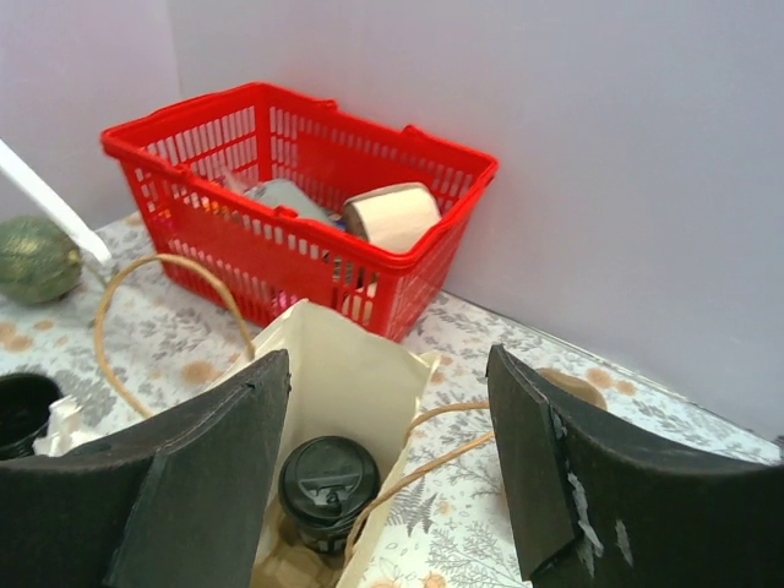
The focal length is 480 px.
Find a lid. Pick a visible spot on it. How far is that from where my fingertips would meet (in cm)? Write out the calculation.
Where the fingertips would meet: pixel (387, 361), depth ≈ 14.9 cm
Lid: pixel (331, 480), depth ≈ 41.5 cm
Ahead = object depth − fingertip depth = 41.5 − 14.9 = 26.6 cm
Right of the fingertips ≈ -5.1 cm
Down from the fingertips ≈ 13.8 cm
Straight-line distance = √(ahead² + right² + down²) = √(26.6² + (-5.1)² + 13.8²) = 30.4 cm
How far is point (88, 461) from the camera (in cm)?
6.5
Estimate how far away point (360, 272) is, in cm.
54.6
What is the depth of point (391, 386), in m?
0.38
